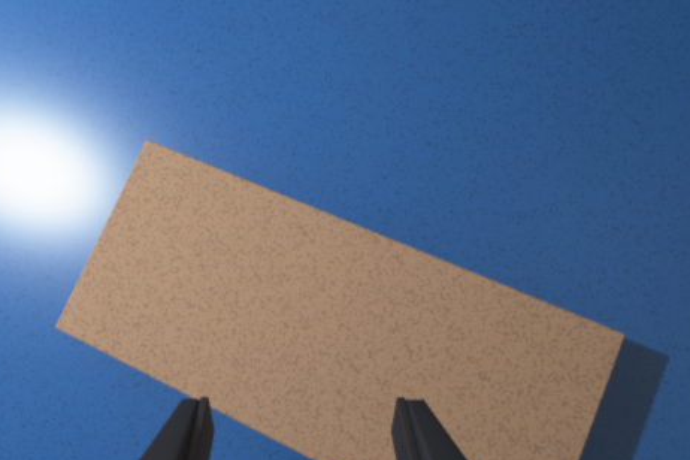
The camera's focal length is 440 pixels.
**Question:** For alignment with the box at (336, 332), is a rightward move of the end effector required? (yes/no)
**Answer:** yes

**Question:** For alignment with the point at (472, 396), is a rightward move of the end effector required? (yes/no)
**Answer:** yes

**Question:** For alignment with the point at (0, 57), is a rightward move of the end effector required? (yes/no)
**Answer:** no

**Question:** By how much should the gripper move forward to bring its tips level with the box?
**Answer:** About 2.7 inches.

